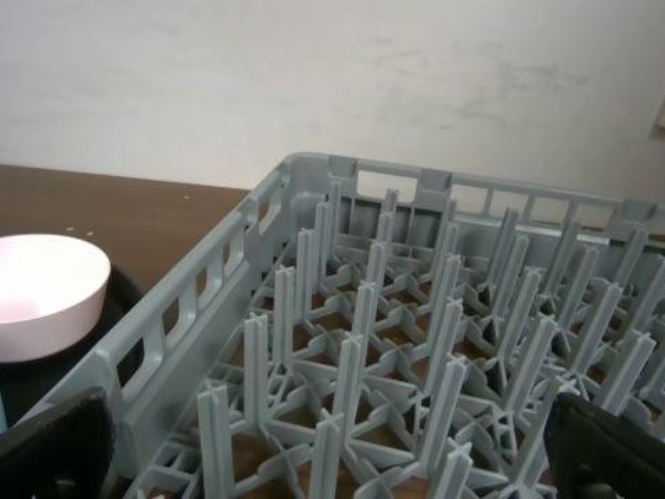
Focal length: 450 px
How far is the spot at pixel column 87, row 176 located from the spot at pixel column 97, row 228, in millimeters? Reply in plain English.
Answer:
I get 179 mm.
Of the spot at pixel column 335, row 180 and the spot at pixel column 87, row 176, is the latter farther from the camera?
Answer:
yes
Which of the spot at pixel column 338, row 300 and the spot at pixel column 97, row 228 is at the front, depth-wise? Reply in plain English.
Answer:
Closer: the spot at pixel column 338, row 300
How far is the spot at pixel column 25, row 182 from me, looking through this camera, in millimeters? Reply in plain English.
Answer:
That's 608 mm.
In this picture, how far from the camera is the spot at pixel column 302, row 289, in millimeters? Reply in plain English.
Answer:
362 mm or so.
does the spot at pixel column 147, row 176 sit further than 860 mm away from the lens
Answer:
no
